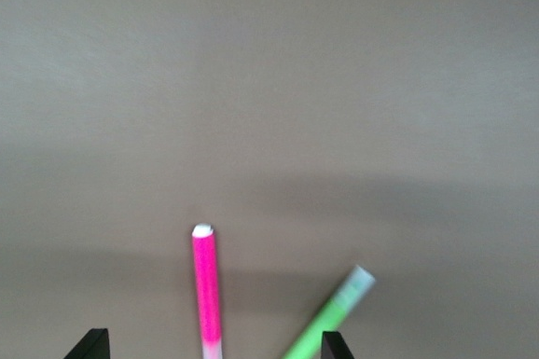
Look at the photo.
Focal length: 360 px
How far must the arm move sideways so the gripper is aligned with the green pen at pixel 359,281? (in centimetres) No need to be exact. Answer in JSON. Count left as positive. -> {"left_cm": -10}
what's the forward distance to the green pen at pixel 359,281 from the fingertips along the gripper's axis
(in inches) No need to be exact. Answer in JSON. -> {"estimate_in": 4}
